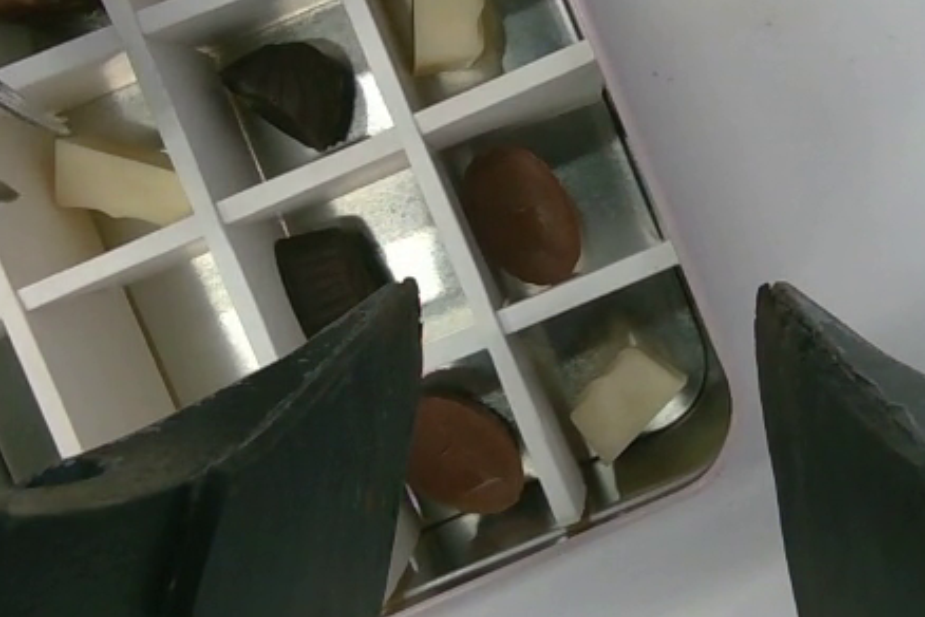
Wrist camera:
Going to the white divider grid near (55, 309) after the chocolate near (286, 79), would the gripper head right or left?
left

In a mirror-image copy of this photo, is the chocolate near (286, 79) to the right or left of the white divider grid near (55, 309)?
left

If the photo is trimmed a little at a time from the top, which of the white divider grid near (55, 309) or the chocolate near (286, 79) gets cut off first?
the chocolate

Picture a shutter sliding up over the image from the bottom. Which gets covered first: the chocolate near (286, 79) or the white divider grid near (55, 309)?
the white divider grid

